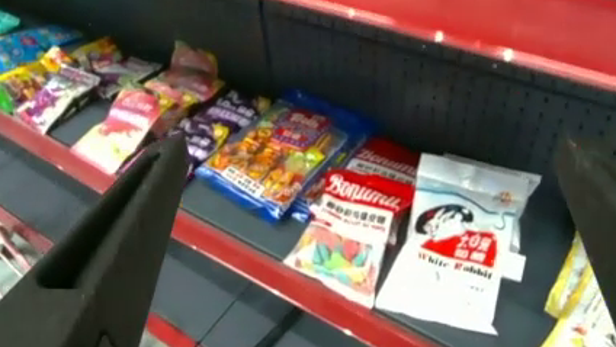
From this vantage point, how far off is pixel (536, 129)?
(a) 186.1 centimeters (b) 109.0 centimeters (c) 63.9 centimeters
c
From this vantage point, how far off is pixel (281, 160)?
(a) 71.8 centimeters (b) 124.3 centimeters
a
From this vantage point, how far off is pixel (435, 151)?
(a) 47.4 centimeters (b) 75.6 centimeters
b
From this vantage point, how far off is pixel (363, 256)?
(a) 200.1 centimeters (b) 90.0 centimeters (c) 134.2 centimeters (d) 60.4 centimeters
d
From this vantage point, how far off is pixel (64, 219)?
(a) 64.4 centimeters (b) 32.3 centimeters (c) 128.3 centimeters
c
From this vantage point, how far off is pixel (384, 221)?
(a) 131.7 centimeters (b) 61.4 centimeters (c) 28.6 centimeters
b
